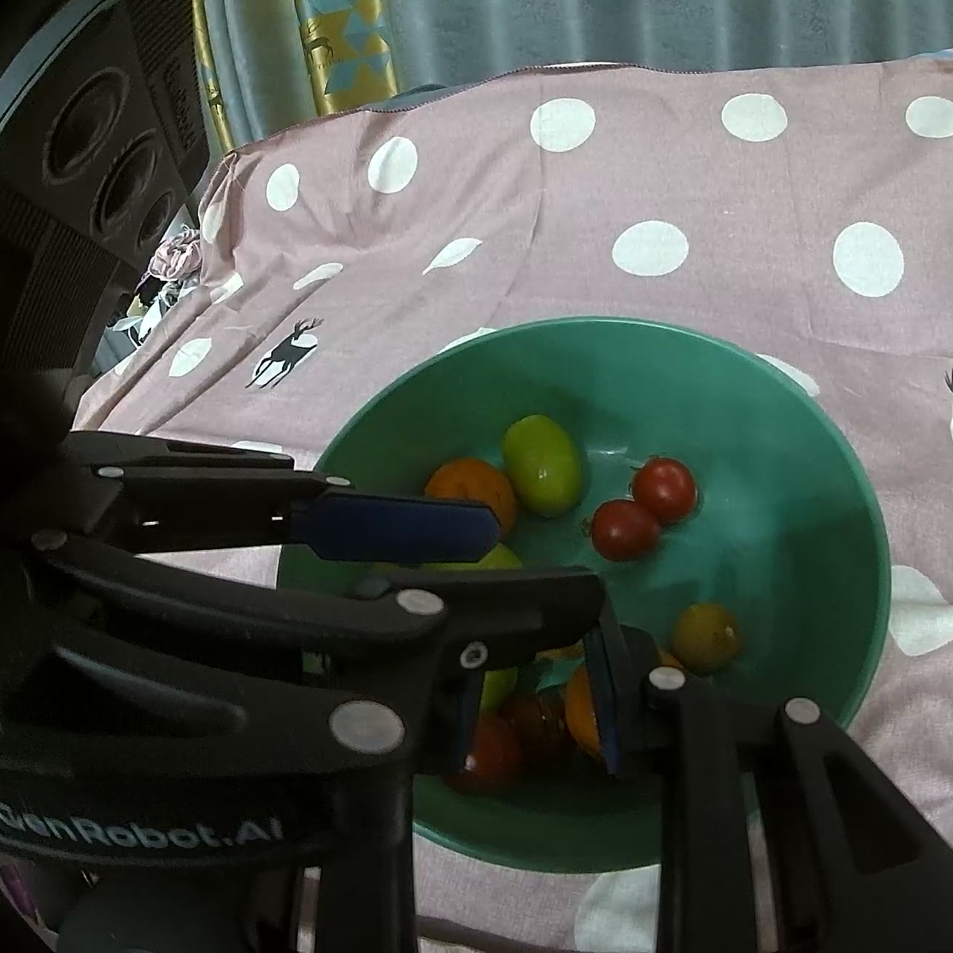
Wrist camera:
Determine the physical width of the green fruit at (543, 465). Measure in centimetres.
about 3.3 cm
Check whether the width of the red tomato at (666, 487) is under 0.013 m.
no
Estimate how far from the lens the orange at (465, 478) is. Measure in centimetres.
about 19.6 cm
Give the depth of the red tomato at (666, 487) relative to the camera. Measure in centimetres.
about 19.7 cm
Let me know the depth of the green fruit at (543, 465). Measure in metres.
about 0.205 m
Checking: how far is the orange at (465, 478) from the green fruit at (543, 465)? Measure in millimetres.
about 36 mm
